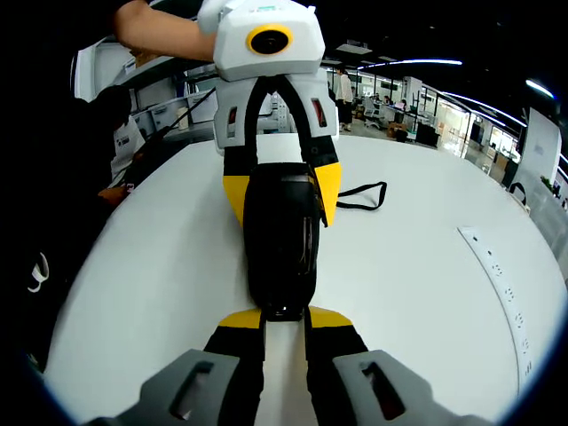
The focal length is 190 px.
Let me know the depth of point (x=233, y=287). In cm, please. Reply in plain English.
14.1 cm.
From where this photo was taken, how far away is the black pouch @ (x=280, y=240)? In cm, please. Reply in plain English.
9.8 cm from the camera.
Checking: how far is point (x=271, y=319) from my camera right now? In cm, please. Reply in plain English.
It's about 10.9 cm away.
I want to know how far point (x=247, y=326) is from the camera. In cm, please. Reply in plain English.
8.1 cm.
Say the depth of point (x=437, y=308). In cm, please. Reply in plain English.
Maybe 10.9 cm.
